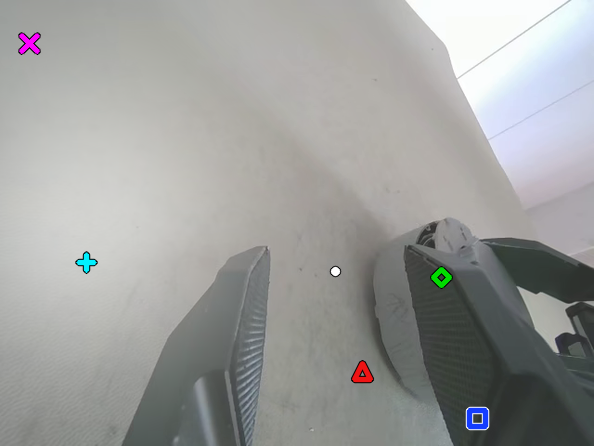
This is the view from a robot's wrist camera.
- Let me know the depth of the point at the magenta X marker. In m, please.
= 0.110
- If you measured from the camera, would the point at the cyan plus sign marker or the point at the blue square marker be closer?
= point at the blue square marker
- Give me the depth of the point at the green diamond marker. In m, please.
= 0.079
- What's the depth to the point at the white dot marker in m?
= 0.165
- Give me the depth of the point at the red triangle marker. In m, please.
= 0.149
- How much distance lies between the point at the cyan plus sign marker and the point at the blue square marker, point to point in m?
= 0.095
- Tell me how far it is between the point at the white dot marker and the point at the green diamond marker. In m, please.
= 0.088
